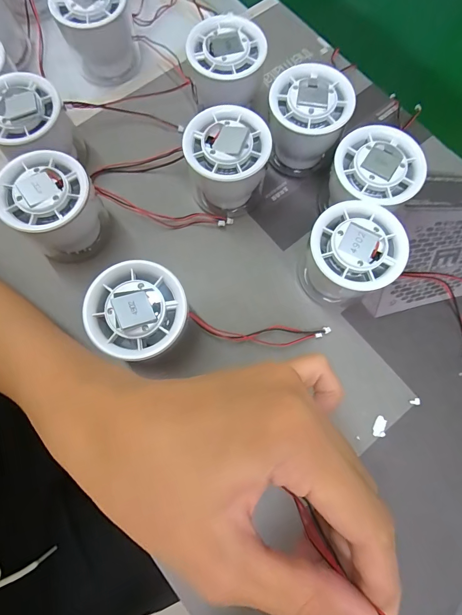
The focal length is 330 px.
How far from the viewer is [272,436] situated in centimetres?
10.0

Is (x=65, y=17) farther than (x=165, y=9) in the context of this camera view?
No

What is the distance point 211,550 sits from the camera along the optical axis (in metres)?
0.10

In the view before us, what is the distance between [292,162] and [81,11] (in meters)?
0.19

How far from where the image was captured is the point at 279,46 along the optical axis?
327 mm

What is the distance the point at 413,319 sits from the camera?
0.24 metres

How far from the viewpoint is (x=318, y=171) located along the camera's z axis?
0.27 meters

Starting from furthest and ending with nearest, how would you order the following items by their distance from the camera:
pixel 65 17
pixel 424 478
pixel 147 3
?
pixel 147 3 → pixel 65 17 → pixel 424 478

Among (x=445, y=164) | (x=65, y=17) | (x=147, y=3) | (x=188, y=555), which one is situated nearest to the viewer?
(x=188, y=555)

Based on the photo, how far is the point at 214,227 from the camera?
0.26 metres

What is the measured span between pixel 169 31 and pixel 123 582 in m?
0.55

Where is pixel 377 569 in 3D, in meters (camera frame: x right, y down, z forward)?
(0.046, 0.083, 0.106)

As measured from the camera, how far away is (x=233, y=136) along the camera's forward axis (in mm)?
218

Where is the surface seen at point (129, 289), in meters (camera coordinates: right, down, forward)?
(-0.058, -0.011, 0.191)

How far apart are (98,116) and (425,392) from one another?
334 mm

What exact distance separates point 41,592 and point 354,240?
16.96 inches

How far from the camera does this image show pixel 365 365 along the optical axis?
0.770 ft

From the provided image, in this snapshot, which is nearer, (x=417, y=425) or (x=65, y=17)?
(x=417, y=425)

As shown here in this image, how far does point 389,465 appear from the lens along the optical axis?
218 millimetres

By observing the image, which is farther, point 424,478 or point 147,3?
point 147,3

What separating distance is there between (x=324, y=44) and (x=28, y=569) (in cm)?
57.5

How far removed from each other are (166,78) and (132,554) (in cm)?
46.7

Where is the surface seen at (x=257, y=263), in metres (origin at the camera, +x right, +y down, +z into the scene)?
(0.020, -0.033, 0.255)
